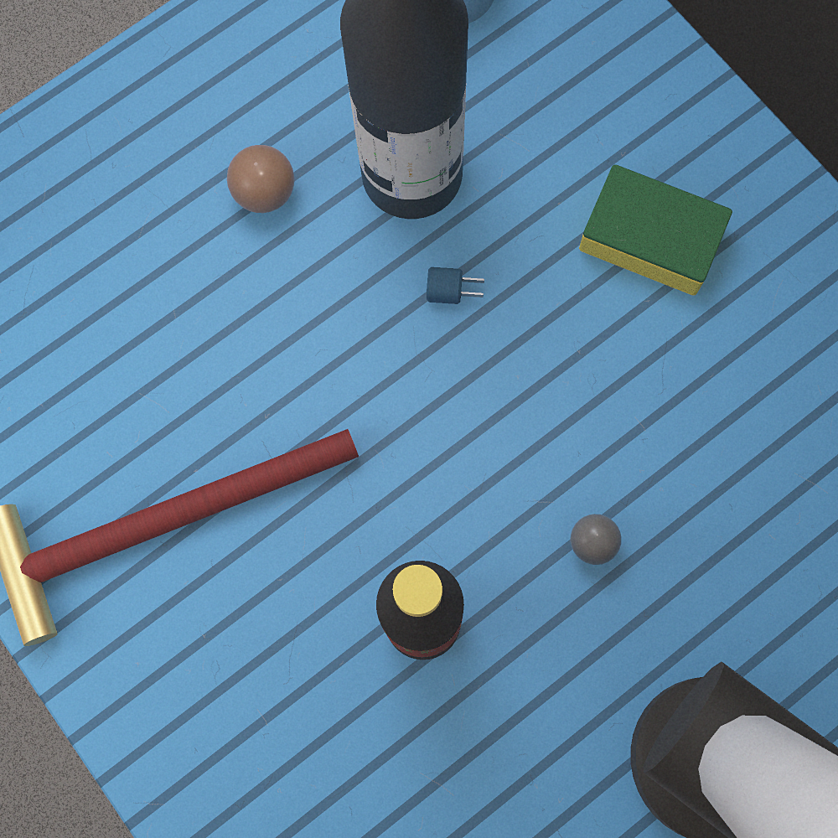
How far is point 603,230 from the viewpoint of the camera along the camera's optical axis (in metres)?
1.001

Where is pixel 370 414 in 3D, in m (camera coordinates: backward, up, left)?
(-1.005, 0.004, 0.040)

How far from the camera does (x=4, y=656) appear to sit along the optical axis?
5.845 ft

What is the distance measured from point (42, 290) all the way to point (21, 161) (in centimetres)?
12.3

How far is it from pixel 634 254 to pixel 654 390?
113 mm

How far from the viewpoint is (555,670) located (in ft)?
3.121

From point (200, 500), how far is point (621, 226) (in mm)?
408

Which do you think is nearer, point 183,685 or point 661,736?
point 661,736

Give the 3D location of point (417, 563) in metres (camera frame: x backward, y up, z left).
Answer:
(-0.827, -0.098, 0.001)

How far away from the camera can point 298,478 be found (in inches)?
38.43

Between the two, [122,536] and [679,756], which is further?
[122,536]

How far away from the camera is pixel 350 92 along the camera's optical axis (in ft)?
2.941

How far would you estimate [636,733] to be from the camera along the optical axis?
3.014 feet

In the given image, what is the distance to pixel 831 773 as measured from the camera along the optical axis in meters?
0.543

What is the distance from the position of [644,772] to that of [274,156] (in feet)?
1.847

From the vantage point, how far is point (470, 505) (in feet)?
3.230

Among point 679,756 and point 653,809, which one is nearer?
point 679,756
